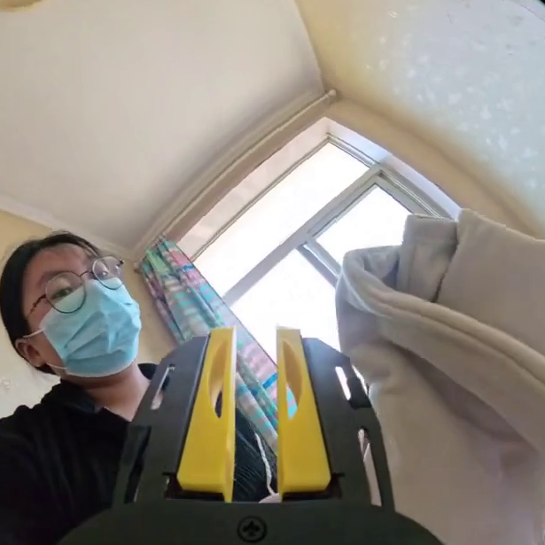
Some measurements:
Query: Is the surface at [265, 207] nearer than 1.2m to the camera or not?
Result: No.
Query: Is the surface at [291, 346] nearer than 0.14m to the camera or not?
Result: Yes.
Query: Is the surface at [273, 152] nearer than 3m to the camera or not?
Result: Yes.
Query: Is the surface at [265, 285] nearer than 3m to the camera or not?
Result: Yes.
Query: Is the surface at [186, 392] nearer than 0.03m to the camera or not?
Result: No.
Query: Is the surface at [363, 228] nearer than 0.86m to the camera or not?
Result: No.
